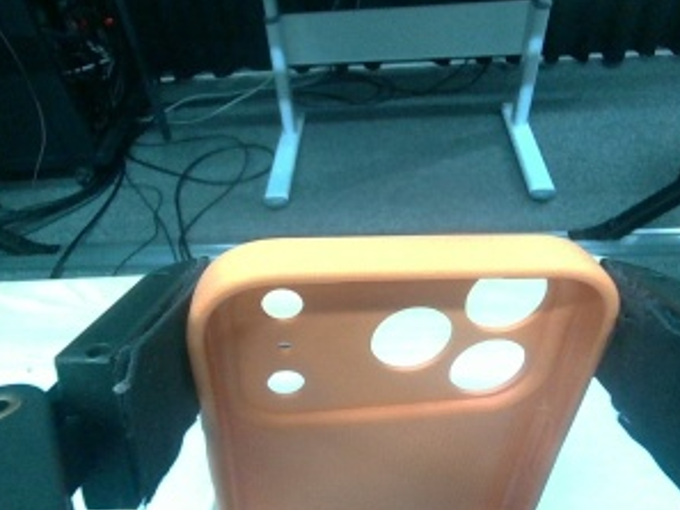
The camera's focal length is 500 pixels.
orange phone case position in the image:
(404, 389)
